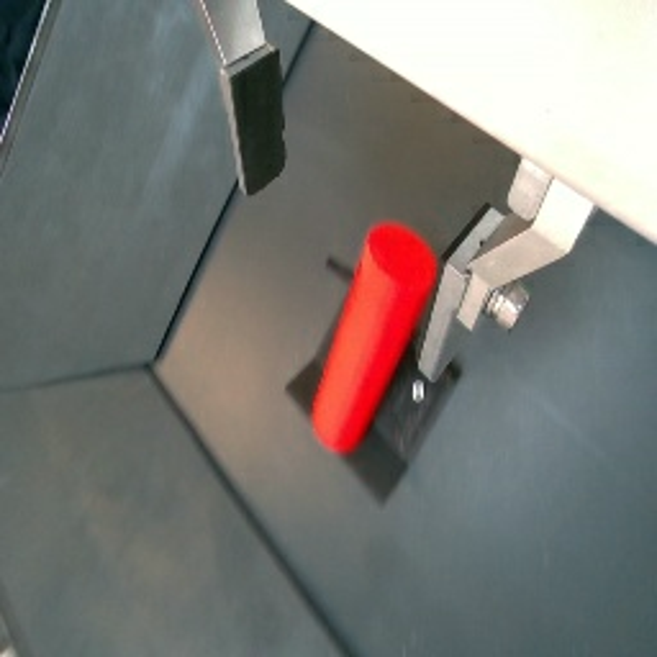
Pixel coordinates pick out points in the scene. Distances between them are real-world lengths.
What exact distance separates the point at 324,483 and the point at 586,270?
271mm

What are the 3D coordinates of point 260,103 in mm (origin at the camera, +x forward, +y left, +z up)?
(149, 23, 63)

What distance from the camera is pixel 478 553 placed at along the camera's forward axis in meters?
0.34

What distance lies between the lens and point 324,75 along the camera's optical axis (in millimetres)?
419

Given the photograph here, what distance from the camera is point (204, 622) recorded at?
376 mm

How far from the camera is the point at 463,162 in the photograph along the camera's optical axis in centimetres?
35.9

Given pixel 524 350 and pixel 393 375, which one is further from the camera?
pixel 393 375

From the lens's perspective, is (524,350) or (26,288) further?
(26,288)

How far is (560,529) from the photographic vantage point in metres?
0.32

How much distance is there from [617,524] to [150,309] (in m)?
0.48

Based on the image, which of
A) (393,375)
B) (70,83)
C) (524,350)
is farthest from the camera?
(70,83)

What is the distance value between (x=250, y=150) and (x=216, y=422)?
0.34 meters

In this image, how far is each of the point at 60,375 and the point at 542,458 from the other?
0.52 meters

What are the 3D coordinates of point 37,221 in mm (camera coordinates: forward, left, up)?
(426, 305, 86)

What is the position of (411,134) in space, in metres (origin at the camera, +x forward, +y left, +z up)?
(0.379, -0.086, 0.138)

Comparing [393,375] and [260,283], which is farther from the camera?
[260,283]

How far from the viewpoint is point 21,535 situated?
1.301 ft

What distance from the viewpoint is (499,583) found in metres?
0.33

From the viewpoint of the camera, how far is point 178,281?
470 millimetres

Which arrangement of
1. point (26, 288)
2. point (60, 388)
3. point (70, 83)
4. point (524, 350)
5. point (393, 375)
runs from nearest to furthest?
point (524, 350) → point (393, 375) → point (70, 83) → point (26, 288) → point (60, 388)

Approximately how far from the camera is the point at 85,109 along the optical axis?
0.41 m

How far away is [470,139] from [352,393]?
0.20 metres

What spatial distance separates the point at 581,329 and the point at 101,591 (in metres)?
0.46
